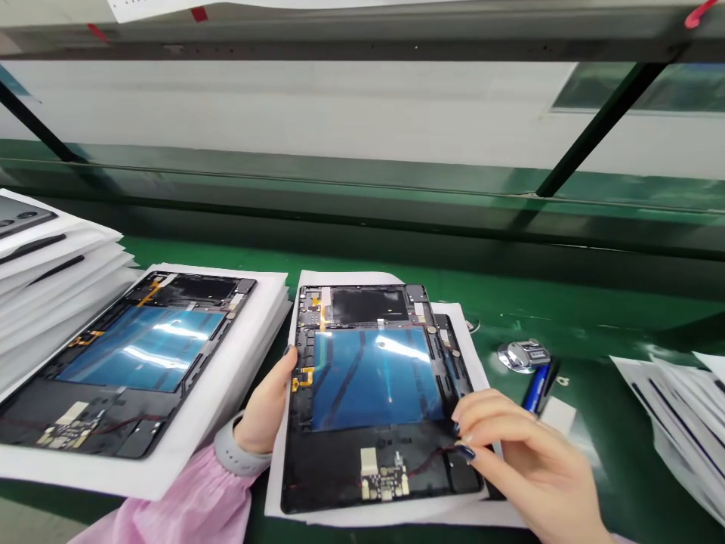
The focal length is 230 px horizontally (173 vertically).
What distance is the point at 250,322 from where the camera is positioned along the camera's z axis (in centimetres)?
28.8

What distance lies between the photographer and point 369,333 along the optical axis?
25.8 centimetres

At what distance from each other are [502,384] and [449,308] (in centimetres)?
15.0

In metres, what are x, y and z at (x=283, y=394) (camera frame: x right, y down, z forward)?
(-0.072, 0.148, 0.214)

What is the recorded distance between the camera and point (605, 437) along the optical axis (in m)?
0.29

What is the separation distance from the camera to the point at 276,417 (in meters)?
0.21

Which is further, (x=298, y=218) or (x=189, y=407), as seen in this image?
(x=298, y=218)

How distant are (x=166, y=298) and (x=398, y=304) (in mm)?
309

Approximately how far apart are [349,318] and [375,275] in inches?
3.31

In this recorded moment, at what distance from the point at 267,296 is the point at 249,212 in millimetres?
540

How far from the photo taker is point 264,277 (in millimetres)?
340

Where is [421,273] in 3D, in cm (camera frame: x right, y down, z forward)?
(12.9, 0.4, 51.3)

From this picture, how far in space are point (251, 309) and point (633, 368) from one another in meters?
0.52

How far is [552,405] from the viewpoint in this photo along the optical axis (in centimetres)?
30.5

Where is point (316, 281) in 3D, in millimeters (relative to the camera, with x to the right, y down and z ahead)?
(-57, 16, 292)

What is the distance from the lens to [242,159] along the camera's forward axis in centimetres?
129.0

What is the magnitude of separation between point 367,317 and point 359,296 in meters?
0.04

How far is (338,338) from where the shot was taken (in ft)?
0.83

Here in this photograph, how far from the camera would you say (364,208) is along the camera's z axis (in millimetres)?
775
